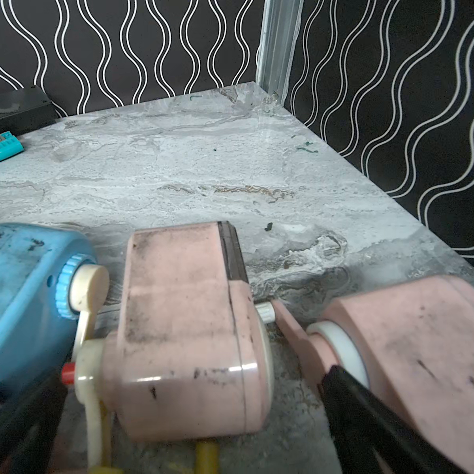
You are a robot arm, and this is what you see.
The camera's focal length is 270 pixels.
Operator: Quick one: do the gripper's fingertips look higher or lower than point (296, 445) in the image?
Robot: higher
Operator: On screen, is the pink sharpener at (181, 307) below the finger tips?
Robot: no
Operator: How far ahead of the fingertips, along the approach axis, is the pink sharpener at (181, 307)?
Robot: 0.9 inches
